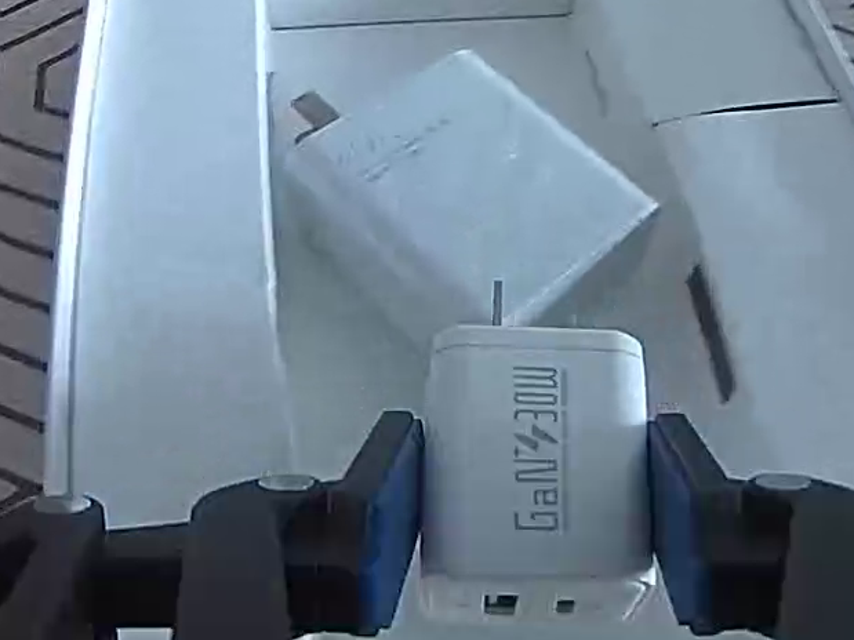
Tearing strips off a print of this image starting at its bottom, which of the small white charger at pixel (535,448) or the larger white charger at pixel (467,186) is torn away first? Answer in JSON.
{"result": "the small white charger"}
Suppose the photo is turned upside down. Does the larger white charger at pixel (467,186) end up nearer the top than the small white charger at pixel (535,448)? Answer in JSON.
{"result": "no"}
